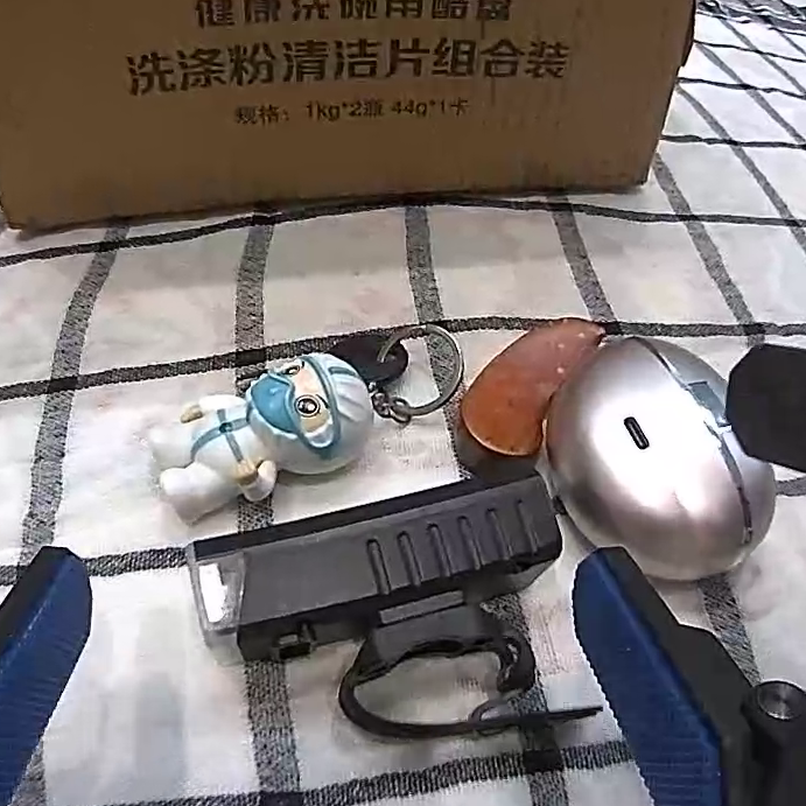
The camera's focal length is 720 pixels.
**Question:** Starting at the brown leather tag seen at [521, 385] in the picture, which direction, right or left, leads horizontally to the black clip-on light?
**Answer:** Left

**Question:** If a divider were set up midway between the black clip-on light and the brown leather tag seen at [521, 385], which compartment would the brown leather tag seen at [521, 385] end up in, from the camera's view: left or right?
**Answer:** Right

